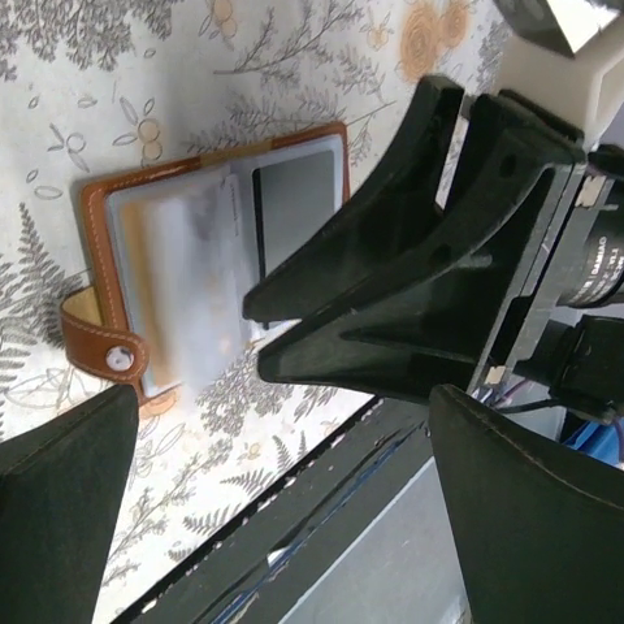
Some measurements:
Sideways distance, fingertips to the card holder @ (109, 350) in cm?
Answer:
6.7 left
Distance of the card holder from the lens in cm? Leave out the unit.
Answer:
21.0
